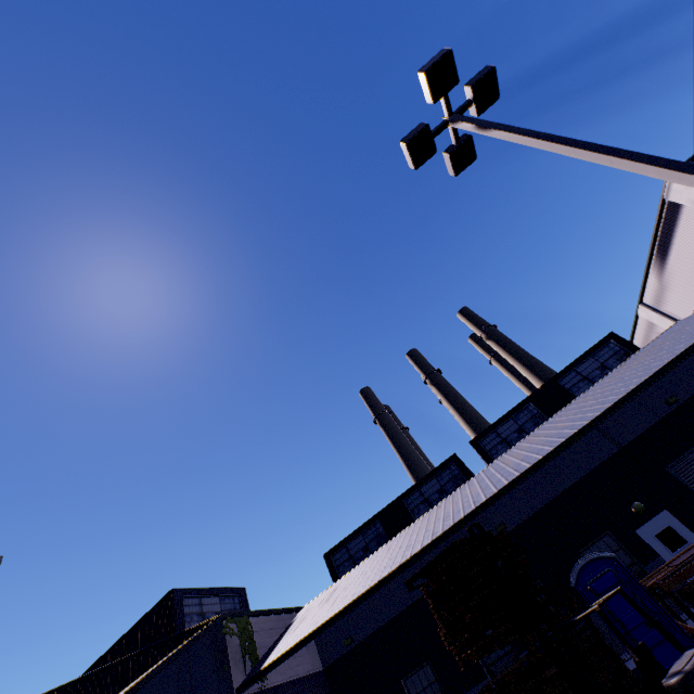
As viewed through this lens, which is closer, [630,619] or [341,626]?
[630,619]

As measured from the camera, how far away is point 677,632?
872cm

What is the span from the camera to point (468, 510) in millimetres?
12172

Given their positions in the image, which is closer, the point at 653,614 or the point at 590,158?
the point at 590,158

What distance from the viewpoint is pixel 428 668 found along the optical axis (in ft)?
49.6

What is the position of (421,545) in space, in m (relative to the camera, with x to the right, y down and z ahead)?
(2.65, 7.09, 12.37)

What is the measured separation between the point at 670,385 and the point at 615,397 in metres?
6.75

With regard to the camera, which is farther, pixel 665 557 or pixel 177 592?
pixel 177 592

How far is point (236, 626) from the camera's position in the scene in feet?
47.6

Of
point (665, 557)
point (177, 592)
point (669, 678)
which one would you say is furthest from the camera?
point (177, 592)

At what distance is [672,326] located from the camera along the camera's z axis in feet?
54.0

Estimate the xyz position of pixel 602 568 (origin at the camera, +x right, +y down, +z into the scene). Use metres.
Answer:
(7.31, 6.35, 9.94)

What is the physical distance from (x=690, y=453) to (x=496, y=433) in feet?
28.3

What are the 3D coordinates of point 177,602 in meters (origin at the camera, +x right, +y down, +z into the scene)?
(-8.05, 12.12, 16.47)

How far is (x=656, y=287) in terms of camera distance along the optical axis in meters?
17.2

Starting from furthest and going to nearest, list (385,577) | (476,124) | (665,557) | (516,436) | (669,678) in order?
1. (516,436)
2. (665,557)
3. (385,577)
4. (476,124)
5. (669,678)

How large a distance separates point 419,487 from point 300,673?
10.8m

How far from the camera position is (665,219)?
14.3 metres

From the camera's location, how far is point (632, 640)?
8992mm

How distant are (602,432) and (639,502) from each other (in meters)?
3.09

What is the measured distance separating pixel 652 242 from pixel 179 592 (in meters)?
27.2

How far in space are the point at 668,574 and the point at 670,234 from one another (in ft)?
43.0

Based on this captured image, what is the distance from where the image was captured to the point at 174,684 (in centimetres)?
1388
